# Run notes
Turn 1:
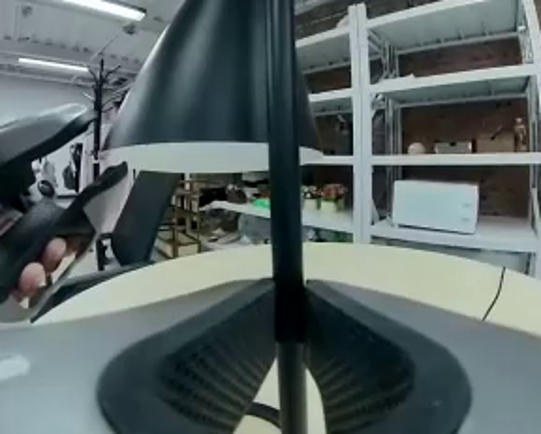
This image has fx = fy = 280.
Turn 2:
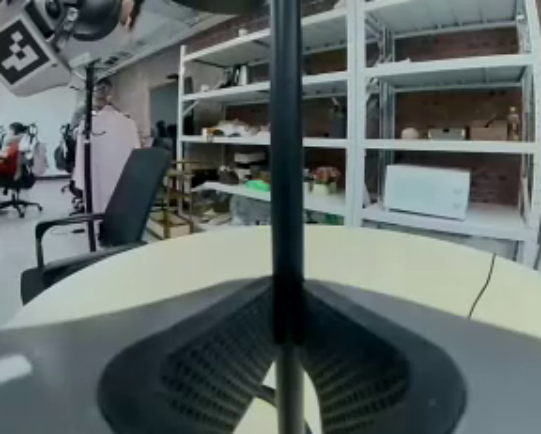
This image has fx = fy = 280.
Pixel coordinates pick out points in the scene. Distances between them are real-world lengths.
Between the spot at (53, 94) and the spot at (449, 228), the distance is 6.3 m.
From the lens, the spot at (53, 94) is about 4.3 m away.
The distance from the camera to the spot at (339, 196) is 2.0 m.
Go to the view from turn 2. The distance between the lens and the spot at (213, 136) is 2.5 m.
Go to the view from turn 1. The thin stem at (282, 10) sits 0.1 m from the camera.
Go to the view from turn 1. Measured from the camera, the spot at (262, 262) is 0.8 m away.
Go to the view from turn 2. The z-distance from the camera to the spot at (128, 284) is 0.5 m.
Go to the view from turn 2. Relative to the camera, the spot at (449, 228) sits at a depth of 1.3 m.
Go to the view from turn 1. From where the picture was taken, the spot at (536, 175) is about 1.3 m away.
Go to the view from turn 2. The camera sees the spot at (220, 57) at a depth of 2.4 m.
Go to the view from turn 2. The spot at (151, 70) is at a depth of 4.2 m.
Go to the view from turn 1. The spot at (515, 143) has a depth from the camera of 1.2 m.
